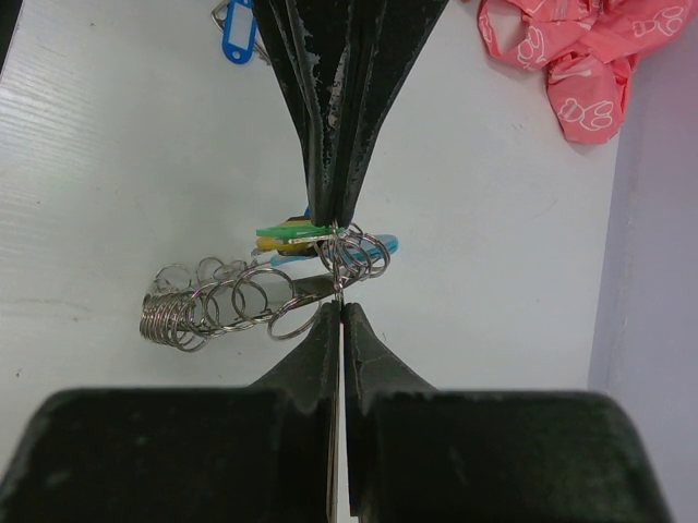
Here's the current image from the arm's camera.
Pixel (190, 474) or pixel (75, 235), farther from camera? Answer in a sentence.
Pixel (75, 235) is the farther one.
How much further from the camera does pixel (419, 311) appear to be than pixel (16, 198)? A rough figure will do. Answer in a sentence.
My estimate is 18 centimeters.
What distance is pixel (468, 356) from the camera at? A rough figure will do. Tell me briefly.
45 centimeters.
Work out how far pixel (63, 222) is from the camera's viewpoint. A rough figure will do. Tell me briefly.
25 centimeters.
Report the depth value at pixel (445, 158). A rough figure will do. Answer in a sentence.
It's roughly 43 centimeters from the lens.
